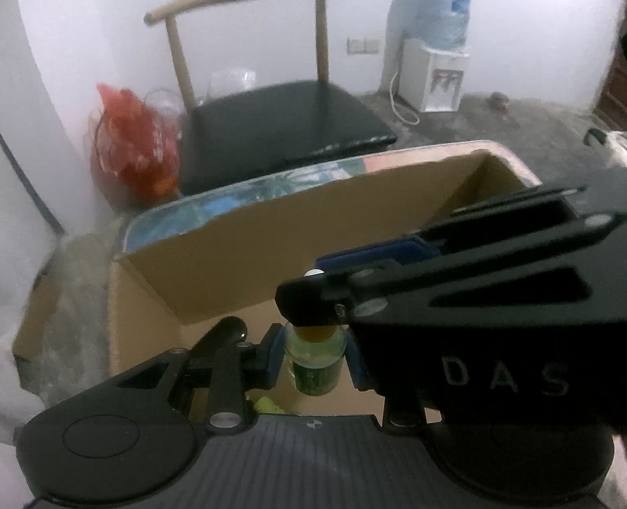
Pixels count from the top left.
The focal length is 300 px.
<question>Say how much deeper the point at x=390, y=116 sits than the point at x=290, y=428. Use a full sentence.</question>
<answer>The additional distance from the camera to the point at x=390, y=116, beyond the point at x=290, y=428, is 1.236 m.</answer>
<question>Where along the depth axis is the point at x=225, y=396, counting from the camera? Use a full sentence.</question>
<answer>The range from the camera to the point at x=225, y=396 is 0.070 m.</answer>
<question>Which one is more in the foreground, the point at x=138, y=199 or the point at x=472, y=36? Use a full sentence.</question>
<answer>Of the point at x=138, y=199 and the point at x=472, y=36, nearest the camera position is the point at x=138, y=199.</answer>
<question>Give the depth of the point at x=457, y=70 relative to the camera. Use a full sentence.</question>
<answer>The point at x=457, y=70 has a depth from the camera of 1.148 m.</answer>
<question>Is the point at x=223, y=111 less than 0.3 m from the camera? True or false?</question>
<answer>False</answer>
<question>What's the as-the-crow-flies distance from the point at x=223, y=111 to the point at x=225, y=396? Use a full sentence.</question>
<answer>The point at x=223, y=111 and the point at x=225, y=396 sit about 0.647 m from each other.</answer>
